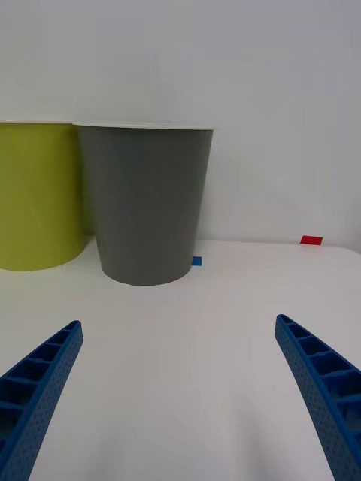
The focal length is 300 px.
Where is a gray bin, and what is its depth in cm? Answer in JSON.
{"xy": [147, 203], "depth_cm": 39.4}
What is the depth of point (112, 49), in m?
0.499
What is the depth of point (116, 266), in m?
0.450
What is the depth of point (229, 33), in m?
0.486
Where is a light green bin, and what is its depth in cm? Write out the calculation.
Pixel: (37, 195)
Edge pixels: (45, 123), (45, 268)
Apparent size = 268 - 123 = 145 px
Physical size ~ 22.9 cm
Depth = focal length * physical size / apparent size = 300 * 22.9 / 145 = 47.4 cm
